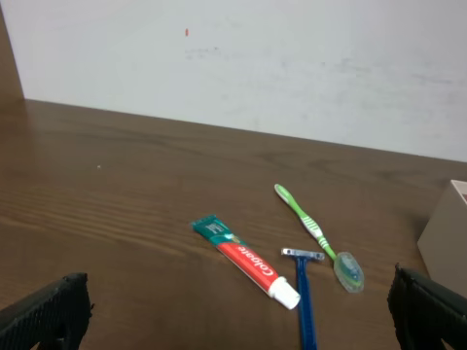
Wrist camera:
### Is the toothbrush at (346, 268) beyond where the jaws end up after a 20 centimetres advance along their pointing direction? (yes/no)
No

### Relative to the hand, does the toothbrush at (346, 268) fall on the left or right?
Right

### How far is the toothpaste tube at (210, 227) from where the fingertips are? A rough figure will do.
26 centimetres

